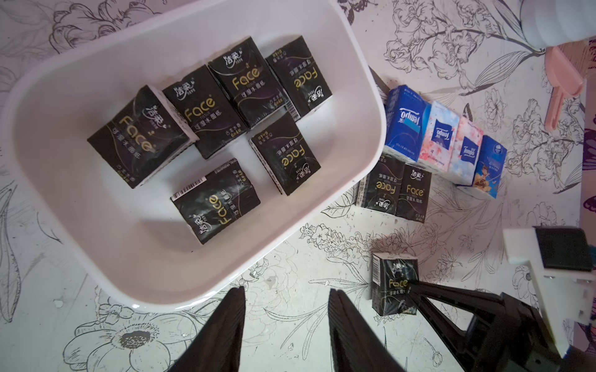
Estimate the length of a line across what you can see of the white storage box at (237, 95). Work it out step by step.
True span ≈ 24.0 cm
Edges: (55, 233), (344, 16)
Apparent span = √((344 - 55)² + (233 - 16)²) = 361 px
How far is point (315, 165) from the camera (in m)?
0.211
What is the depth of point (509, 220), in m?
0.351
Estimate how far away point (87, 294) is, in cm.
17.6
